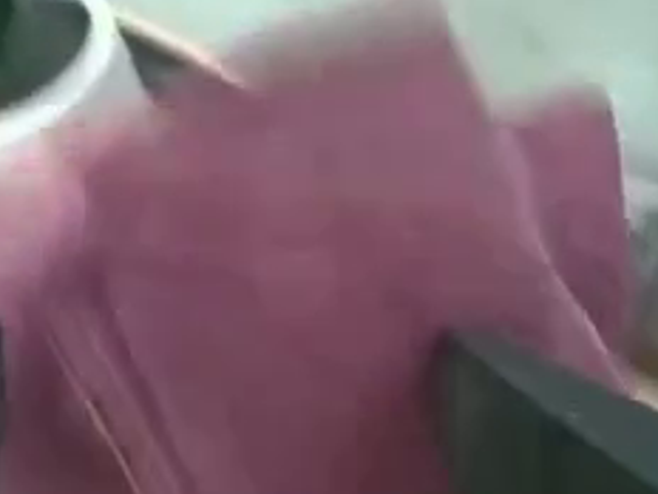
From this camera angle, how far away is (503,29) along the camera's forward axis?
1.506 metres

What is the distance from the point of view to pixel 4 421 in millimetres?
107

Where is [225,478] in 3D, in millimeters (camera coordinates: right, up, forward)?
(-13, -28, 113)

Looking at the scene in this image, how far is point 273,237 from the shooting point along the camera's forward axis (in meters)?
0.111

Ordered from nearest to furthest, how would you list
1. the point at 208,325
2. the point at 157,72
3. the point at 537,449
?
the point at 537,449 < the point at 208,325 < the point at 157,72

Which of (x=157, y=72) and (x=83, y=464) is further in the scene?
(x=157, y=72)

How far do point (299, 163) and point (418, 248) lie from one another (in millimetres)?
18

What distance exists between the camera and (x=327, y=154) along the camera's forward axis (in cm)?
11.4

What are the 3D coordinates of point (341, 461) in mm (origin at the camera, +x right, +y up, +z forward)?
(1, -27, 118)

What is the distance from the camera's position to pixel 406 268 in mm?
115

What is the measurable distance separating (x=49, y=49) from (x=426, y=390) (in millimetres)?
296

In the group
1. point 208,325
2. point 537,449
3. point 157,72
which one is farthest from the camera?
point 157,72

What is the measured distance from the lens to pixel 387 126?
0.382 ft

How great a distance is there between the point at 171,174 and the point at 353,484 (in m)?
0.045

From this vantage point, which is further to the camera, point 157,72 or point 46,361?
point 157,72

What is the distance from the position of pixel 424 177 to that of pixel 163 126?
1.27 inches

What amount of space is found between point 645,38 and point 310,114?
143.9cm

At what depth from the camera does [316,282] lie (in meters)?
0.113

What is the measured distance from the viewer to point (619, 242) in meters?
0.148

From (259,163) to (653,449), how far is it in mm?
52

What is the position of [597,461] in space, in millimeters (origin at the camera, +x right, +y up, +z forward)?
(21, -17, 81)

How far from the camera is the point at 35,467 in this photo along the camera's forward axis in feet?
0.375

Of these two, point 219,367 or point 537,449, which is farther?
point 219,367
